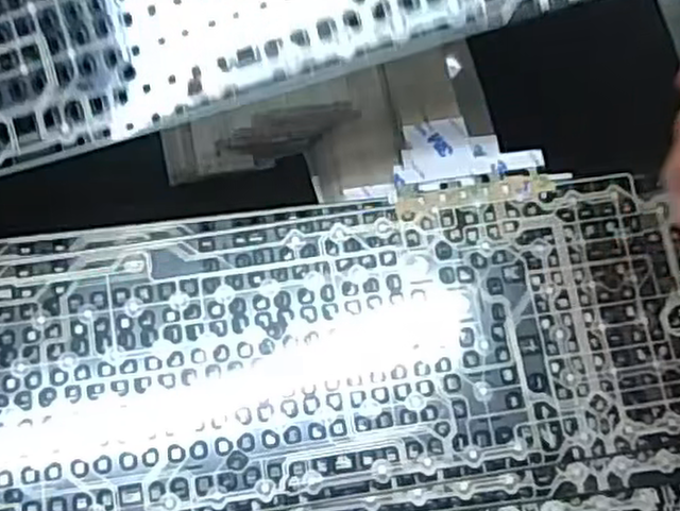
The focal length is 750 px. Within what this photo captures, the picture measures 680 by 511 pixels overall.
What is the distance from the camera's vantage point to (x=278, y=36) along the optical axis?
0.894ft

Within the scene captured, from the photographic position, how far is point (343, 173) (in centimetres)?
34.8

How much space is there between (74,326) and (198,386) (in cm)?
5.7

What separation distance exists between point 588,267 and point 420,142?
9.1 cm

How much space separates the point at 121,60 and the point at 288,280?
106 mm

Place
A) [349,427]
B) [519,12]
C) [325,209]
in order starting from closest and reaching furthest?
[519,12]
[349,427]
[325,209]

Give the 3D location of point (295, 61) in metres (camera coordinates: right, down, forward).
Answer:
(-0.016, -0.066, 0.271)

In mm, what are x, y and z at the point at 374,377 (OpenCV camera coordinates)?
(14, 51, 308)

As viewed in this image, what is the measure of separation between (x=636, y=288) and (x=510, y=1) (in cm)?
13.9

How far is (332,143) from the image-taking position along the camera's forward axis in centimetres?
36.4

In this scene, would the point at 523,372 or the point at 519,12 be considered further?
the point at 523,372

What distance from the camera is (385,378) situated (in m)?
0.308

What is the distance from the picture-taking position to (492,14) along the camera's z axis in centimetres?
26.5

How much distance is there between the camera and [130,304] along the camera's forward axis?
30.9 cm

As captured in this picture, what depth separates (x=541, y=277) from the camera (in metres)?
0.329

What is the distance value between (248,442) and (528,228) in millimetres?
151

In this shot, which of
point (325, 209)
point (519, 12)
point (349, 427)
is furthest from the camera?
point (325, 209)

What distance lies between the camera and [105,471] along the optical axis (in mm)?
284

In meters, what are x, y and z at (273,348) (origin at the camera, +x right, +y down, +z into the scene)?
(-0.028, 0.039, 0.308)

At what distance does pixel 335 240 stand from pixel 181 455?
0.363 feet

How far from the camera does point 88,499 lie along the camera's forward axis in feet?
0.915

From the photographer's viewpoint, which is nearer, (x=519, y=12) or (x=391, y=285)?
(x=519, y=12)

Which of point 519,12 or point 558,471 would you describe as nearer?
point 519,12
